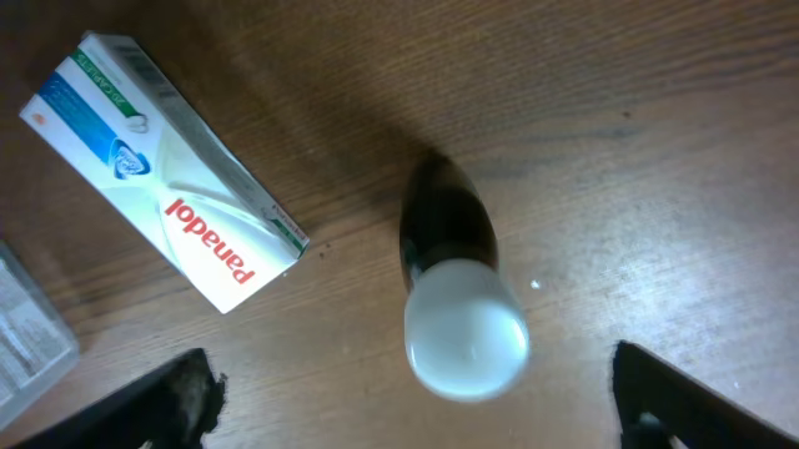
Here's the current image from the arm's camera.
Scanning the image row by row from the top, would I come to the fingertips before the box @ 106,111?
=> No.
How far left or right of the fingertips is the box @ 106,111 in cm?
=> 11.9 centimetres left, approximately.
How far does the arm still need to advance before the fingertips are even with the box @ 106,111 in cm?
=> 9.6 centimetres from the fingertips.
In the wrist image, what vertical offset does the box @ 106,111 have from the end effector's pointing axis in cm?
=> Moving 4.4 centimetres up aligns it.
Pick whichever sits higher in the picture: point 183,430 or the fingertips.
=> In the picture, the fingertips appear higher than point 183,430.
